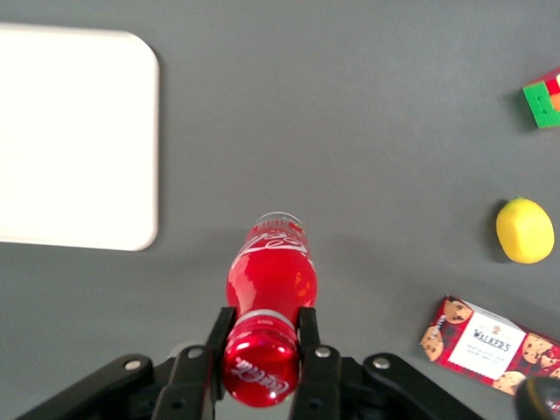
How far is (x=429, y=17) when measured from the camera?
407 millimetres

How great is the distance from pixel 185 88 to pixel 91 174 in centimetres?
16.6

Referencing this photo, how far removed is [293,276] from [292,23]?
1.146ft

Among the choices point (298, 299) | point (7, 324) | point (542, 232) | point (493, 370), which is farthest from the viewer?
point (7, 324)

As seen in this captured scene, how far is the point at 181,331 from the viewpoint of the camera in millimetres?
471

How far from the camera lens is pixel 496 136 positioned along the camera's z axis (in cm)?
42.7

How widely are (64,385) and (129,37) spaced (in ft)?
1.61

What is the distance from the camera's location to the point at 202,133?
430 millimetres

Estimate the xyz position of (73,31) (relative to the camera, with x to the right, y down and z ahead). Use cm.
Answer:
(-26.1, -22.2, 41.2)

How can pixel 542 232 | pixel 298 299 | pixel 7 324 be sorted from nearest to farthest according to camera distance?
pixel 298 299, pixel 542 232, pixel 7 324

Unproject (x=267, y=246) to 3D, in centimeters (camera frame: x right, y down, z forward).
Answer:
(-1.0, 2.1, 20.1)

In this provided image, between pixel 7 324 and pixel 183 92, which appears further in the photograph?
pixel 7 324

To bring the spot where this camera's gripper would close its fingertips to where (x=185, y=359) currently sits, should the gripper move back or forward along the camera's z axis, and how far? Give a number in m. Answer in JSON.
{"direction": "back", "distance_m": 0.049}

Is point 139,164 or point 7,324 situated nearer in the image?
point 139,164

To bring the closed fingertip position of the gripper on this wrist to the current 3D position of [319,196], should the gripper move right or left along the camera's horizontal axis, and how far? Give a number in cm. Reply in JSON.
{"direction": "right", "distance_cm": 5.6}

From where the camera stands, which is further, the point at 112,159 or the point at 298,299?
the point at 112,159

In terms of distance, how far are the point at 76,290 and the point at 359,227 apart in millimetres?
397

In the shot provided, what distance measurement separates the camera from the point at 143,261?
456mm

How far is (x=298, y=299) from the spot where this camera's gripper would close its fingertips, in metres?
0.02

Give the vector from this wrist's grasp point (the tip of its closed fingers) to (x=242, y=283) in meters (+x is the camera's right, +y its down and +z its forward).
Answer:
(-0.012, -0.015, 0.022)

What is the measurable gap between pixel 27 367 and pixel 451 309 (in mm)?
597

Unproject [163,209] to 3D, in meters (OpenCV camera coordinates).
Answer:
(-0.160, -0.001, 0.445)

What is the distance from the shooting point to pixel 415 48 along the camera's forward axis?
41.3 centimetres

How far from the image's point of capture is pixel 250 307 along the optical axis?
15.2cm

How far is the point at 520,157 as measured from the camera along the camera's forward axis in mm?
431

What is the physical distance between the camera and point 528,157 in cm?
43.1

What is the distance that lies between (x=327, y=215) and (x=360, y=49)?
21.1cm
